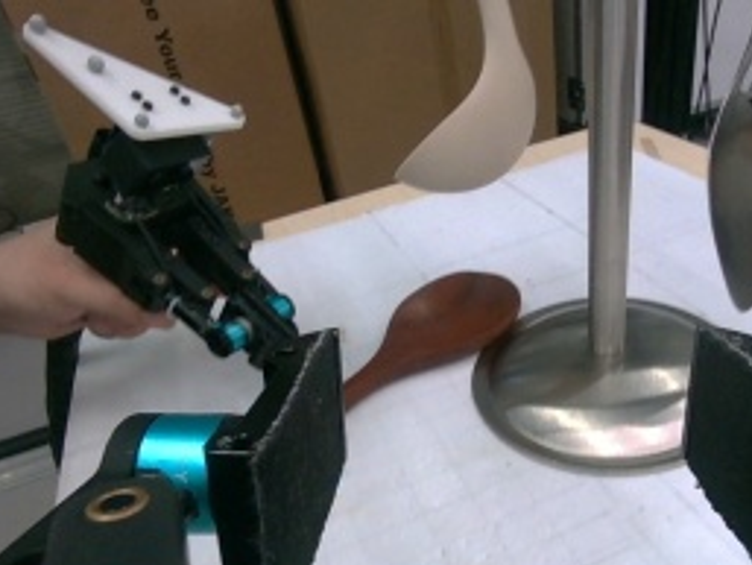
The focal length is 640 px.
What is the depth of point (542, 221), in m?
0.510
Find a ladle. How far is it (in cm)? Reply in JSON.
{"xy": [466, 153], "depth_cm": 29.2}
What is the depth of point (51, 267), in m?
0.328
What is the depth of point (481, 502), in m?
0.291
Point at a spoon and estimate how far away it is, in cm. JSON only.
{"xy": [460, 308], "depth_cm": 40.4}
